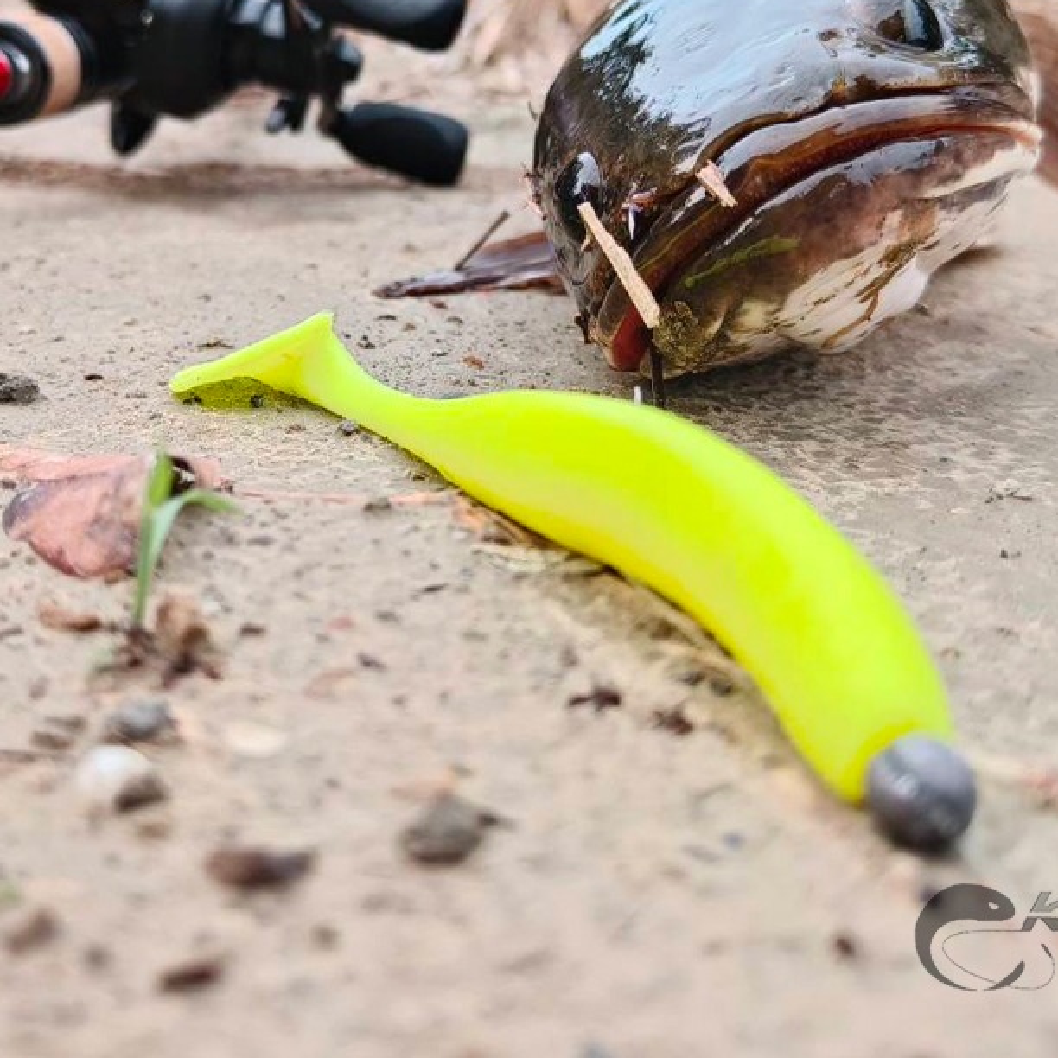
<question>Is the camera closer to the spot at pixel [291, 745] than to the spot at pixel [483, 443]? Answer yes or no.</question>
<answer>Yes</answer>
<question>Is the camera closer to the spot at pixel [920, 498] than to the spot at pixel [194, 662]? Answer yes or no.</question>
<answer>No</answer>
<question>Checking: how far is the yellow soft lure from my camera right now (cm)? Leave out the unit.</question>
<answer>23.9</answer>
